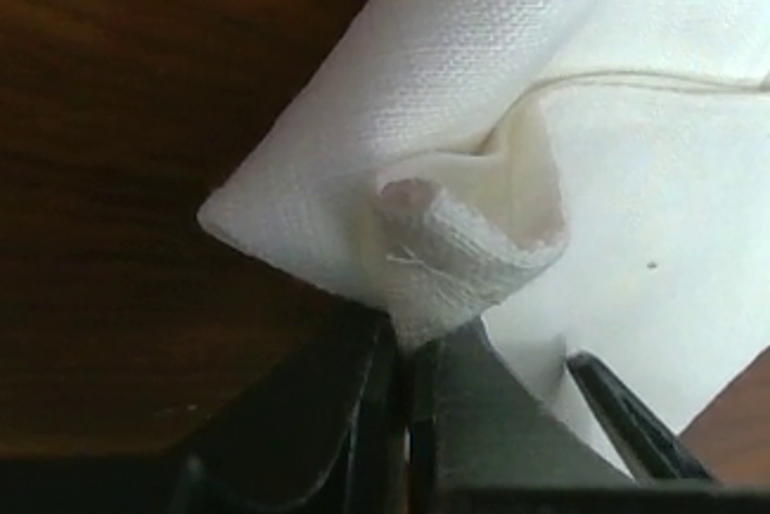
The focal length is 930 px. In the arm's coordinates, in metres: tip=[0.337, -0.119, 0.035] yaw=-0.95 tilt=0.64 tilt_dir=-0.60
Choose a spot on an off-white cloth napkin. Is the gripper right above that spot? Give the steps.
Off-white cloth napkin: pixel (745, 5)
Going straight down, the gripper lands at: (344, 199)
Gap right in the image ≈ 0.087 m
Gap up in the image ≈ 0.017 m
Image right, in the arm's axes = (cos(yaw), sin(yaw)) = (cos(-0.95), sin(-0.95)) = (0.582, -0.813)
Image up, in the arm's axes = (-sin(yaw), cos(yaw)) = (0.813, 0.582)
Move = gap right × image right + gap up × image up = 0.087 × (0.582, -0.813) + 0.017 × (0.813, 0.582) = (0.064, -0.061) m
Target = tip + move = (0.337, -0.119) + (0.064, -0.061) = (0.401, -0.180) m
Distance to move = √(0.064² + (-0.061)²) = 0.088 m
Lined up (within 0.02 m)? 0.088 ≥ 0.02, so no
